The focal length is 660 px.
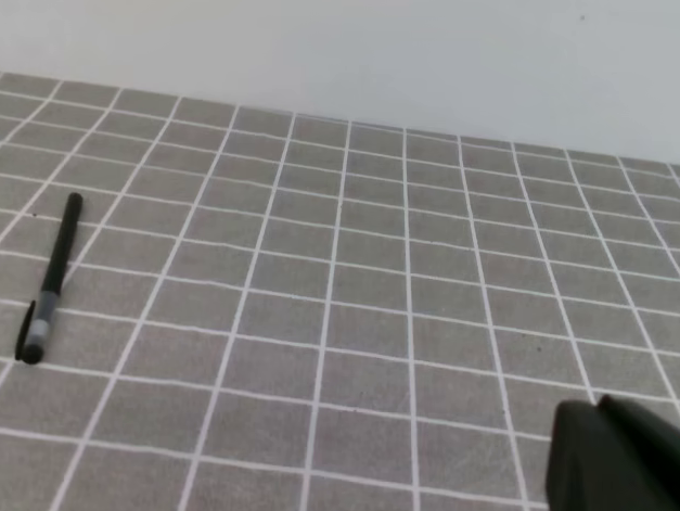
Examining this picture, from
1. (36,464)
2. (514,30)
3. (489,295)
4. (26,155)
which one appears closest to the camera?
(36,464)

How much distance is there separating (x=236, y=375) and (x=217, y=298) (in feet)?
0.20

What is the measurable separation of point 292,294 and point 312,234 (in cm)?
6.6

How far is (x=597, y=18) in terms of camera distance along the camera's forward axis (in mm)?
524

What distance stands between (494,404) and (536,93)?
0.32m

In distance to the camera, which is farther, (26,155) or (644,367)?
(26,155)

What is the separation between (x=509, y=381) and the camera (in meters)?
0.35

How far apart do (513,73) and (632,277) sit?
20.1 centimetres

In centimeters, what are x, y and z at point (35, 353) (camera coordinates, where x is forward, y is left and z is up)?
(30.8, 14.3, -4.6)

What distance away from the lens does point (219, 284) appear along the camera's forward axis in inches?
14.94

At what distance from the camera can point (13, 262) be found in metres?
0.37

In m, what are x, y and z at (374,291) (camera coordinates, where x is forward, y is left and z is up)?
(0.397, -0.021, -0.022)

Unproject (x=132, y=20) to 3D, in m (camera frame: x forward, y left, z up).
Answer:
(0.527, 0.163, 0.185)

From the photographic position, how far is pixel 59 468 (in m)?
0.27

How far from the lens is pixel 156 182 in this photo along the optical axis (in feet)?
1.49

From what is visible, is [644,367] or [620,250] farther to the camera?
[620,250]

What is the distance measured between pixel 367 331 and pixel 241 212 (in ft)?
0.44

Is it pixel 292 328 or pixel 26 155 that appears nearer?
pixel 292 328

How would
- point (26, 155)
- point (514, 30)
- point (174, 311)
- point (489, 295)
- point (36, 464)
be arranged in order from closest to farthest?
point (36, 464)
point (174, 311)
point (489, 295)
point (26, 155)
point (514, 30)

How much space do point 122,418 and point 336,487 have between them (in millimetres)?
101

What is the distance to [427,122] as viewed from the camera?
0.58m

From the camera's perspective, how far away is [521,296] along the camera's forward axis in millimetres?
415

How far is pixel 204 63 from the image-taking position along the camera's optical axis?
54.8 centimetres
